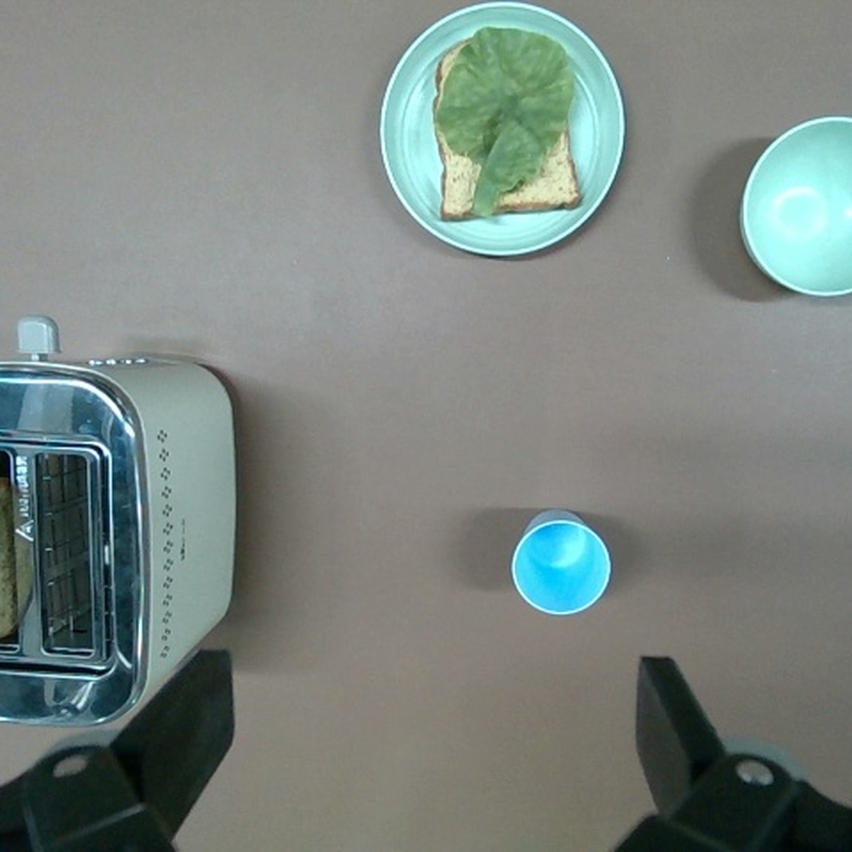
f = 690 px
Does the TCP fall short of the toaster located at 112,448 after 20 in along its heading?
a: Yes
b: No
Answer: b
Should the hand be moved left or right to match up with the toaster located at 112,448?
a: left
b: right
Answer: a
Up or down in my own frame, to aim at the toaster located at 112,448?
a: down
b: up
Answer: b
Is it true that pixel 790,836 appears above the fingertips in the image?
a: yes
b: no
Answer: b
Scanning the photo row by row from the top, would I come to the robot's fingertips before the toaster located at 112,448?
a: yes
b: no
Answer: b
